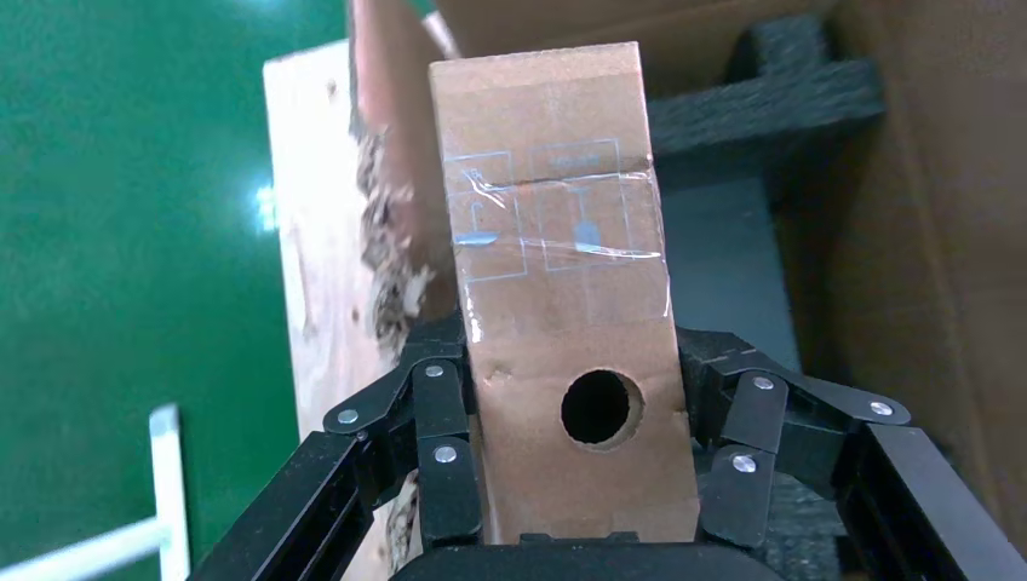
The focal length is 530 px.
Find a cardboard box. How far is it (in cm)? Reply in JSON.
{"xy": [540, 111], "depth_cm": 13.3}
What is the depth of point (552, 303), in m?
0.134
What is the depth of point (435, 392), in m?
0.116
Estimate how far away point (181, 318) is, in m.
0.483
